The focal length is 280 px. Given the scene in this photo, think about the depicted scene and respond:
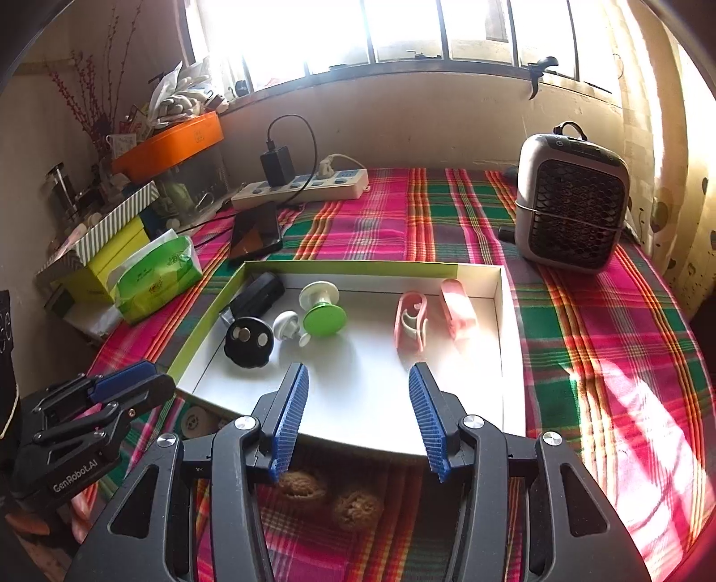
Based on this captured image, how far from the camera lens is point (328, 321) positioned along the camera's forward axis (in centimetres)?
21.0

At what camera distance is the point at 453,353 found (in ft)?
0.625

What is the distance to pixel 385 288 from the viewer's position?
23.9cm

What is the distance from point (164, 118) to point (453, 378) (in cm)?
61.1

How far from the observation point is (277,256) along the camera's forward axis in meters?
0.324

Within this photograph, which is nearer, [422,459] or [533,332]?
[422,459]

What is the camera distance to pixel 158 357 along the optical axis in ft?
0.781

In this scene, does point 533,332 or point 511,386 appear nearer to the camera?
point 511,386

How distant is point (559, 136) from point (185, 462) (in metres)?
0.316

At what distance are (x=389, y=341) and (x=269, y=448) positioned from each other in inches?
5.80

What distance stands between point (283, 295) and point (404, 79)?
0.454 metres

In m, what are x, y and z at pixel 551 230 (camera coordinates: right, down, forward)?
(0.182, -0.066, 0.204)

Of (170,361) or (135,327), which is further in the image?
(135,327)

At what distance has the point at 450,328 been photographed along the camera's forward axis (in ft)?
0.652

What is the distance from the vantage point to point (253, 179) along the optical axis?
59.7 cm

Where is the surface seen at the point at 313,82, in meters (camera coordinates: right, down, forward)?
(-0.087, -0.441, 0.423)

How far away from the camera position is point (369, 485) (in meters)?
0.137

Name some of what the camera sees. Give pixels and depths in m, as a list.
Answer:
- small fan heater [571, 202]: 0.178 m
- small white knob [287, 325]: 0.213 m
- black round disc [249, 341]: 0.209 m
- shallow green-rimmed white box [358, 267]: 0.232 m
- dark rectangular gadget [257, 296]: 0.236 m
